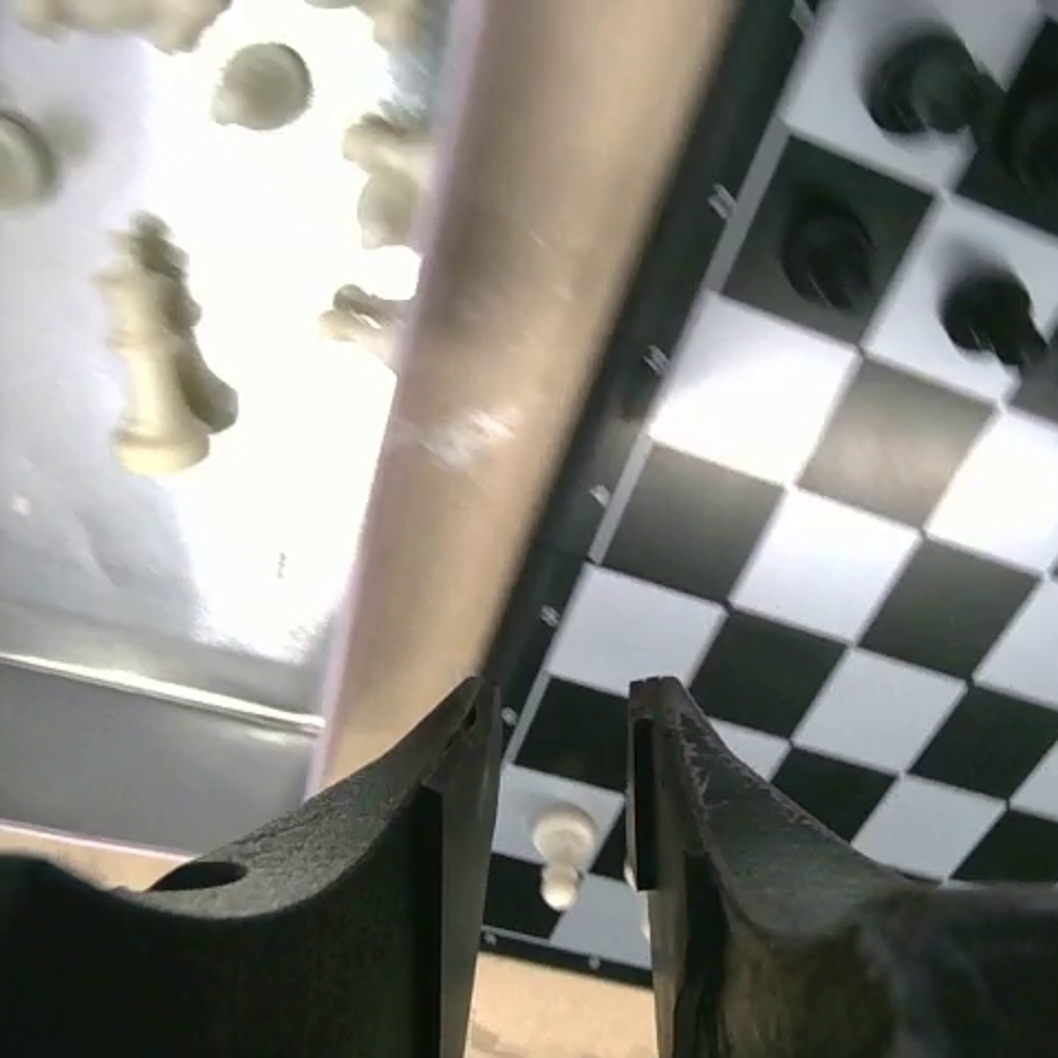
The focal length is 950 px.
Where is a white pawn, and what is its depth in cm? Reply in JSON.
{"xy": [563, 834], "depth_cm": 24.2}
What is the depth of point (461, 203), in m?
0.182
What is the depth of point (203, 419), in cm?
20.0
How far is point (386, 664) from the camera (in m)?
0.241
